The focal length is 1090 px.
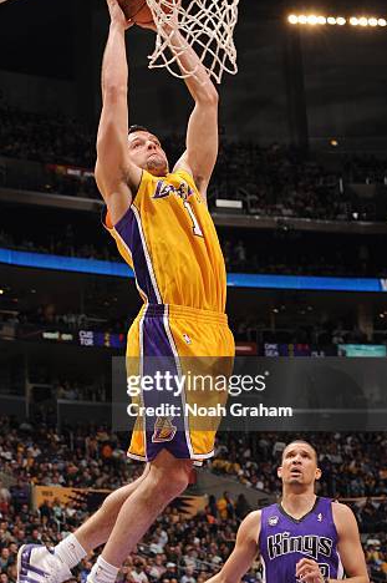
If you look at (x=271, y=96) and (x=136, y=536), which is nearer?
(x=136, y=536)

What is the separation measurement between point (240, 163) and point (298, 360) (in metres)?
6.23

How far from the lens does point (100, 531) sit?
17.3 ft

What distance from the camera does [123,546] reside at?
4.99 m

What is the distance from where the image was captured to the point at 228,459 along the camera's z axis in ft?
84.4

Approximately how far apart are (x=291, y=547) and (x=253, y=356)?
81.8 ft

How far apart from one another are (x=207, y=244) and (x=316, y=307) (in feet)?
91.8

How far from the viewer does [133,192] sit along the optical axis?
5341 millimetres

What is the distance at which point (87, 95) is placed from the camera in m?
32.8

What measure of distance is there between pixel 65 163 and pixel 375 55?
10769 mm

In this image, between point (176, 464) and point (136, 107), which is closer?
point (176, 464)

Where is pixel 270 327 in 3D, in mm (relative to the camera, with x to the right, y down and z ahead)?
(2336, 1073, 33119)

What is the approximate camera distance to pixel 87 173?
2946cm

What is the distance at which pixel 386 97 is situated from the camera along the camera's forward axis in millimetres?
33814

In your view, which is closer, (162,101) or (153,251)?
(153,251)

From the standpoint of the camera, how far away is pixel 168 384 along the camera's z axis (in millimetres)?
5072

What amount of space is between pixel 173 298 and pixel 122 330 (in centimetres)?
2444

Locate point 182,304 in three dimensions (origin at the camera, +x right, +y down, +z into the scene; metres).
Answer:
(-0.05, 0.06, 5.32)

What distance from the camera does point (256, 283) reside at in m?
30.2

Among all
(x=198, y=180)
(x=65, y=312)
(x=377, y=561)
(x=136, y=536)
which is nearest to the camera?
(x=136, y=536)

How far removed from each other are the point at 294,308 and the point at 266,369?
300cm

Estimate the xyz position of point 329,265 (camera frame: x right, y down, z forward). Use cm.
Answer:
(398, -75, 3206)

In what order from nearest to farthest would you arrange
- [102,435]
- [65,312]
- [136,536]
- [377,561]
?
[136,536] → [377,561] → [102,435] → [65,312]
